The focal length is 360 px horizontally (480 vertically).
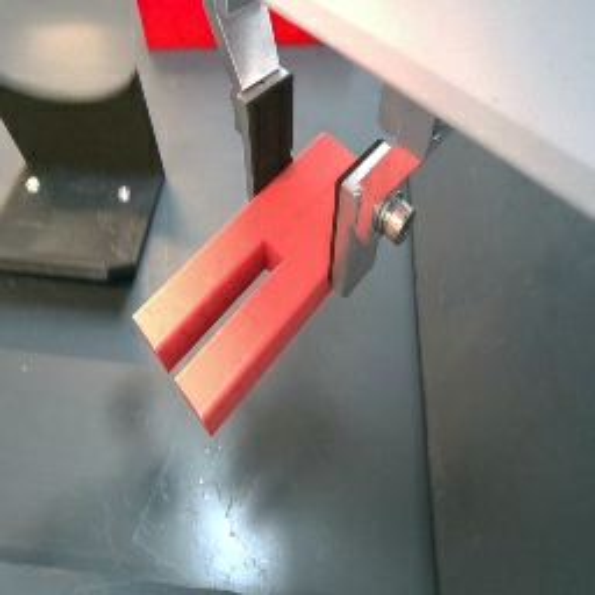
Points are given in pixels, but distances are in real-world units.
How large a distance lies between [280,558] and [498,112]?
19.2 centimetres

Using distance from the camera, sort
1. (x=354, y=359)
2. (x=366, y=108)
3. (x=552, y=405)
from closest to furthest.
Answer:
(x=552, y=405)
(x=354, y=359)
(x=366, y=108)

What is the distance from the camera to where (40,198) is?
11.39 inches

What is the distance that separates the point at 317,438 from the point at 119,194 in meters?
0.208

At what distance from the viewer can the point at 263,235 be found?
13.6cm

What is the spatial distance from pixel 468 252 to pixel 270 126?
0.525 feet

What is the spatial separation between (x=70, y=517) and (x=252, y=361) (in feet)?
0.523

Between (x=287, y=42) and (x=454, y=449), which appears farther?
(x=287, y=42)

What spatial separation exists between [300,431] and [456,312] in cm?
11.2

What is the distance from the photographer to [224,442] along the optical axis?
0.720 feet

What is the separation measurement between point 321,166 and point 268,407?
125 millimetres

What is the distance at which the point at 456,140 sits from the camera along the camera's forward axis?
0.277 meters

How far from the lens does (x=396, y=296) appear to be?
26.4cm

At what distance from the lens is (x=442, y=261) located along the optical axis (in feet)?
0.814

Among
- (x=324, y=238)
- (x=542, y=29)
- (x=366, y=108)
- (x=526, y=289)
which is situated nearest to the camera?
(x=542, y=29)

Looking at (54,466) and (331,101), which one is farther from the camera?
(331,101)

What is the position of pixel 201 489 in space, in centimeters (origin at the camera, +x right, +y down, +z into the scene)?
(-5.2, 8.3, 20.9)

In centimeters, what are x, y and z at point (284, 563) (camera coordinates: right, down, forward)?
(-0.3, 10.7, 19.4)

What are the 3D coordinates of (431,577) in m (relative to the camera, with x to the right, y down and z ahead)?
(0.075, 0.112, 0.191)

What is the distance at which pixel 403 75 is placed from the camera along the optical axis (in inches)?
2.61

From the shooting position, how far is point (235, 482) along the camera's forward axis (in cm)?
21.0

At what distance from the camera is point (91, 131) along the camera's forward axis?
0.914ft

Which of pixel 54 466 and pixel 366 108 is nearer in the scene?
pixel 54 466
